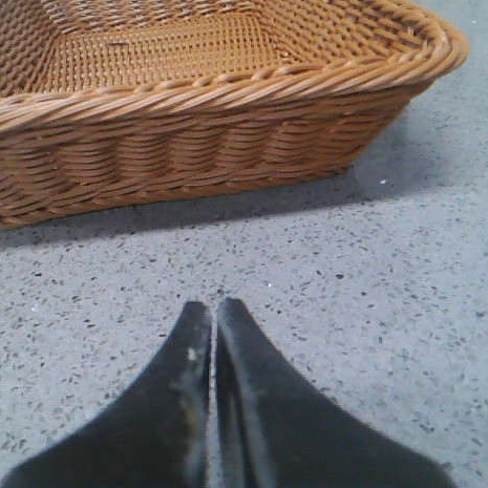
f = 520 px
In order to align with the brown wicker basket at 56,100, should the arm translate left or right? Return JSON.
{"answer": "left"}

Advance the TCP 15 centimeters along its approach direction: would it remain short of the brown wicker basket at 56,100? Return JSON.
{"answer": false}

